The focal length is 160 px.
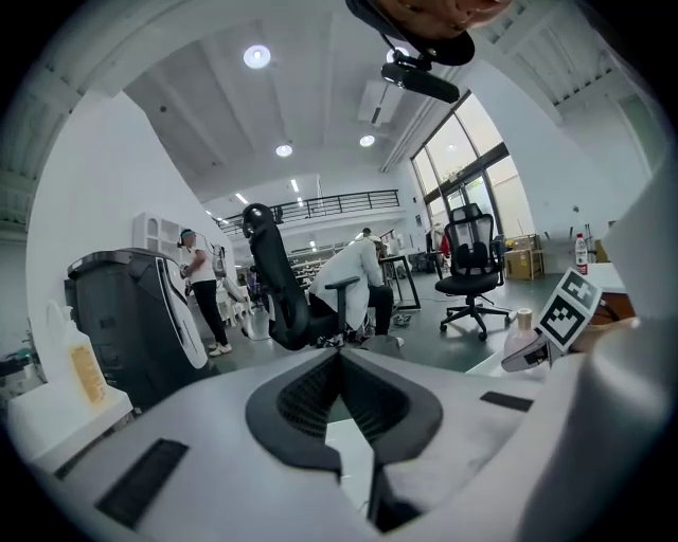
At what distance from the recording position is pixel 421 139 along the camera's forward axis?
435.4 cm

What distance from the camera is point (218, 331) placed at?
154.5cm

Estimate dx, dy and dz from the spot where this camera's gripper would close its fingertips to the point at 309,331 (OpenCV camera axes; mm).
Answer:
(-158, 270, 699)

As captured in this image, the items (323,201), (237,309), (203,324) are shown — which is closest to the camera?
(203,324)

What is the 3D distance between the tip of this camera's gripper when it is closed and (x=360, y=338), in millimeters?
1515

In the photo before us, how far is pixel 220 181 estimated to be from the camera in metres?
4.99

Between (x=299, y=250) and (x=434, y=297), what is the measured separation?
5.31 m

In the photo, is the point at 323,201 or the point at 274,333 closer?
the point at 274,333

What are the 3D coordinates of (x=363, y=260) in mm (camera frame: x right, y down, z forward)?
(182, -71, 1123)

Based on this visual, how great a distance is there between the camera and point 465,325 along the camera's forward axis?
1231 mm

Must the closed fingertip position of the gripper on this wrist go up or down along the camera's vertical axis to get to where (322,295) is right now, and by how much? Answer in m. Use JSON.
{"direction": "down", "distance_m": 0.111}

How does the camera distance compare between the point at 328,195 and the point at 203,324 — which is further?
the point at 328,195

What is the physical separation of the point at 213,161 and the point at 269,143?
2249mm

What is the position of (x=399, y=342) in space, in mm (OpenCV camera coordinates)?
(524, 610, 1245)

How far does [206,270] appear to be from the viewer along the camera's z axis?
1.52 metres

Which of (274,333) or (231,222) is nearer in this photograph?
(274,333)

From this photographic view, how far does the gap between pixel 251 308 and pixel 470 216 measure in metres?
4.68

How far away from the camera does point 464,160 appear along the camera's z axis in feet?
10.67

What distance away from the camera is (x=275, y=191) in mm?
5990

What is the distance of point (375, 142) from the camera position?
221.34 inches

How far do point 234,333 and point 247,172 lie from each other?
598.5 centimetres

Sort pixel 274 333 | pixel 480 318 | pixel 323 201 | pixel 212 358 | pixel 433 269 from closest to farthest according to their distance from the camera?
pixel 274 333 < pixel 480 318 < pixel 212 358 < pixel 433 269 < pixel 323 201

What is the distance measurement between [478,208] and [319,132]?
614.1 centimetres

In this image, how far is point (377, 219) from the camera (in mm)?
6329

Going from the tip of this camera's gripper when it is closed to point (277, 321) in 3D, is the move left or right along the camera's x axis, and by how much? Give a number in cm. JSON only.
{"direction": "left", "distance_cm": 35.1}

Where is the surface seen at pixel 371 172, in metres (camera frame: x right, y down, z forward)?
(1.450, -4.346, 6.291)

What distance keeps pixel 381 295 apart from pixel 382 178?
7.07m
